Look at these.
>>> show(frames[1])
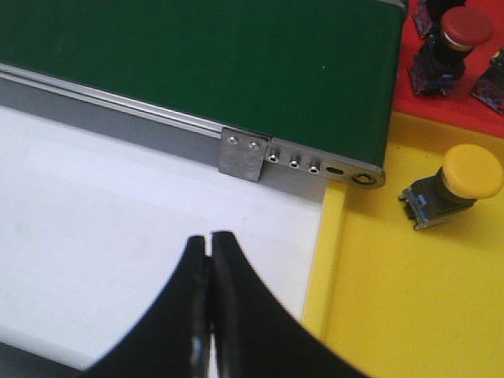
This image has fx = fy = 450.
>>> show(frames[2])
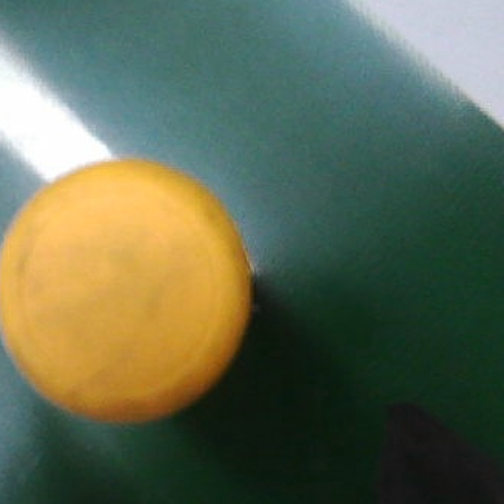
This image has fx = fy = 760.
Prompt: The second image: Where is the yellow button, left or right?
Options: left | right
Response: left

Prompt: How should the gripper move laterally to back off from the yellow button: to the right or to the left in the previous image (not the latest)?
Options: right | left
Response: left

